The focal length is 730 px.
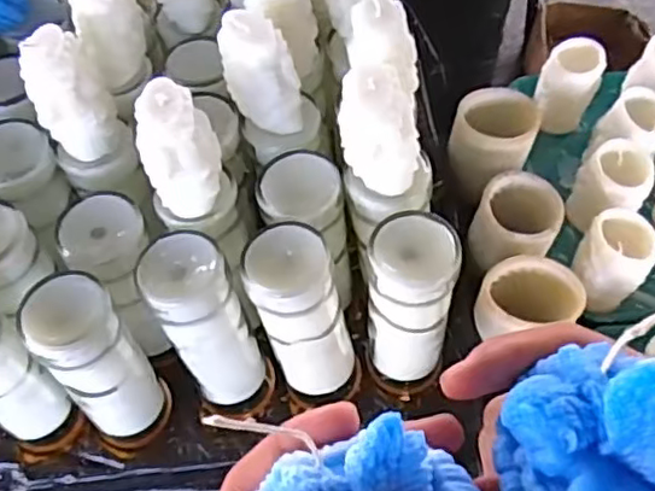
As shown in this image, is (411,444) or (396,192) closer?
(411,444)

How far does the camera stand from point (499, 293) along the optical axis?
0.685 m

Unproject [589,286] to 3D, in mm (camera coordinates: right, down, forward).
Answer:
(259, 40, 729)

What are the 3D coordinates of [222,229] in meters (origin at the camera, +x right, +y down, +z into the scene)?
(-0.085, -0.013, 0.588)

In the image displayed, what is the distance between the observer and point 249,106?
58.3 cm

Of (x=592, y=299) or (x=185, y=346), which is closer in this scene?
(x=185, y=346)

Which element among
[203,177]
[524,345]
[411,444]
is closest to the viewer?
[411,444]

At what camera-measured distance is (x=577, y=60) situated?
0.838 m

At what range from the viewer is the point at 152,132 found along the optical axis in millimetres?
503

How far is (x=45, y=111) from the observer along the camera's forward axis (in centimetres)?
55.5

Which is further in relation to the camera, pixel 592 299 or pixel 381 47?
pixel 592 299

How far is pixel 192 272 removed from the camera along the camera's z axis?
0.536 meters

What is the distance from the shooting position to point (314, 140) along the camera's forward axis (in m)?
0.622

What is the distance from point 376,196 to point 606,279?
0.287 metres

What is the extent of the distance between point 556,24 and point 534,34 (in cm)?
5.6

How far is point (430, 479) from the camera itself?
0.716 ft

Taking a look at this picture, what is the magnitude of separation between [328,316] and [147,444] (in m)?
0.226

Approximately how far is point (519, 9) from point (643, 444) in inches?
75.71

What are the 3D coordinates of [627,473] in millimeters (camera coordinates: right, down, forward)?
(86, 65, 213)

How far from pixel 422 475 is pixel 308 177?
1.241ft

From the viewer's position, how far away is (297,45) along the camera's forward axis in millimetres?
598

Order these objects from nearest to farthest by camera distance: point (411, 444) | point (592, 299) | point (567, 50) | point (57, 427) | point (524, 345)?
point (411, 444)
point (524, 345)
point (57, 427)
point (592, 299)
point (567, 50)

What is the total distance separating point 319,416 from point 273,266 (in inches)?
12.41
